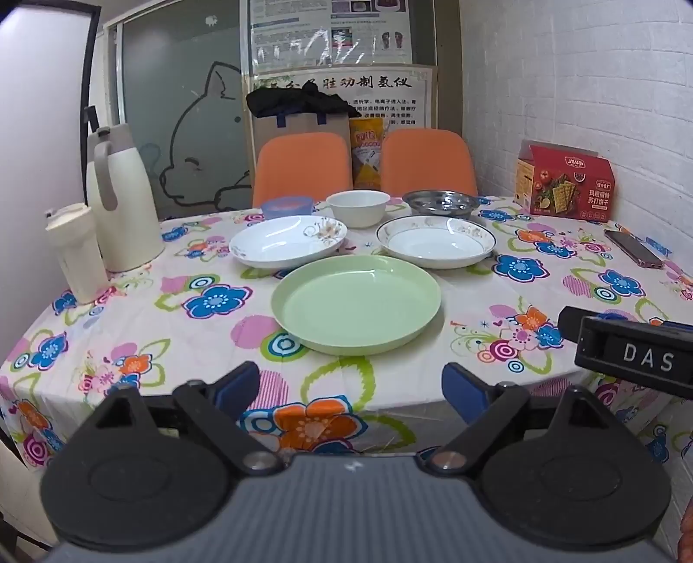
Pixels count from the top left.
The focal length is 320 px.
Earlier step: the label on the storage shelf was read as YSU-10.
How far does the floral sprig at pixel (327, 230) lie from the point of view of this shot, in cm?
It's roughly 51.7 cm from the lens.
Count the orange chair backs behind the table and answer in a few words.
Two orange chair backs
Pick the nearer of the pale green plate at pixel (356, 303) and the red cracker box at pixel (565, 184).
The pale green plate is closest.
Depth estimate for the spot at pixel (502, 490), please. Give it in cm.
Estimated at 4.7 cm.
Roughly how far is the cream jug at pixel (119, 195) from the floral sprig at pixel (327, 230) in the actual scene, in cm?
Approximately 36.4 cm.
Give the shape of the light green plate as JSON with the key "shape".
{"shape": "round"}
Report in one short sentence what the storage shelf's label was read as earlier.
The storage shelf's label was read as YSU-10.
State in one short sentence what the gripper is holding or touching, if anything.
The gripper is not holding or touching anything.
